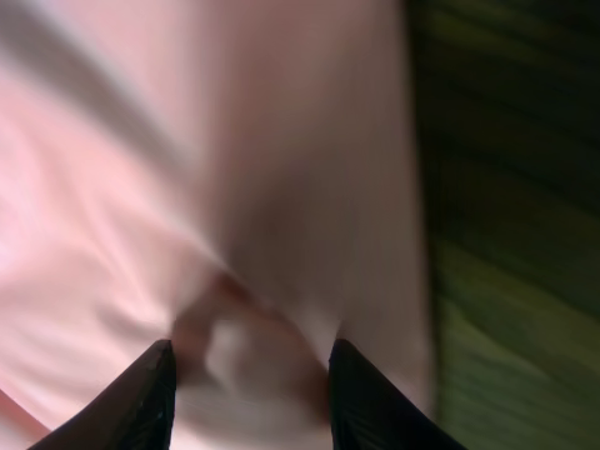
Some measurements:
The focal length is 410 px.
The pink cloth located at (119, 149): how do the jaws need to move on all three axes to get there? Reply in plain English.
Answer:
I can touch the pink cloth located at (119, 149) with my fingertips by moving 43 mm to the left, 39 mm up and 55 mm forward.
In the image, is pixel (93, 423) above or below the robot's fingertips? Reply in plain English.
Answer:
In the image, pixel (93, 423) is below the robot's fingertips.
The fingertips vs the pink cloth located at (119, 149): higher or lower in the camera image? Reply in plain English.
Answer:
The fingertips are lower in the camera image.
